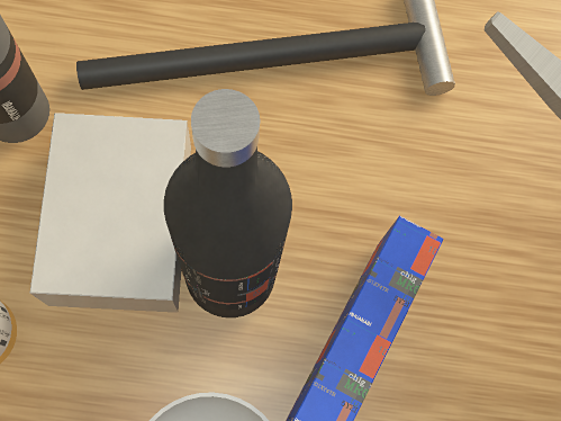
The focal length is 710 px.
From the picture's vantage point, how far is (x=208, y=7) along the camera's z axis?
0.670 m

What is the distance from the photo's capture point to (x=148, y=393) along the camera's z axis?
22.02 inches

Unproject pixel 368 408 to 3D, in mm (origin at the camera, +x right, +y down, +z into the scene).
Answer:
(71, 159, 567)

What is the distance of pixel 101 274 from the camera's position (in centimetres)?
53.0

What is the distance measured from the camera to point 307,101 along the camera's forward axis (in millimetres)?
646

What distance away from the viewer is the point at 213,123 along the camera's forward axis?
12.06 inches

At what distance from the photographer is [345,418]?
1.571 feet

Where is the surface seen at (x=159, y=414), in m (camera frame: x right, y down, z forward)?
(-0.090, 0.152, 0.519)

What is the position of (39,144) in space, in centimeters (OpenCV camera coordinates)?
(-21.1, -5.8, 61.8)

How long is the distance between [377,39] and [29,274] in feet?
1.196

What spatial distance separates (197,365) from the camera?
568mm

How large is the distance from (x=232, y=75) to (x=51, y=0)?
18.5 centimetres

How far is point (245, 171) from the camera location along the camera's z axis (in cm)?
33.4

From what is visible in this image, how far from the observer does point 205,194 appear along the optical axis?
1.195 ft
